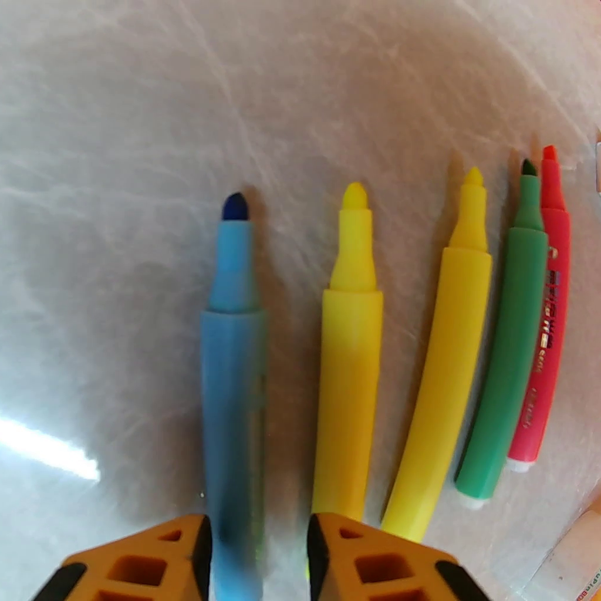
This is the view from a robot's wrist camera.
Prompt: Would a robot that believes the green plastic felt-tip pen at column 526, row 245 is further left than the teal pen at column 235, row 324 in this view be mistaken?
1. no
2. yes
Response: 2. yes

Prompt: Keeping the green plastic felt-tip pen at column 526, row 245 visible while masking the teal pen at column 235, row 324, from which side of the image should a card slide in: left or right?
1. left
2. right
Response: 1. left

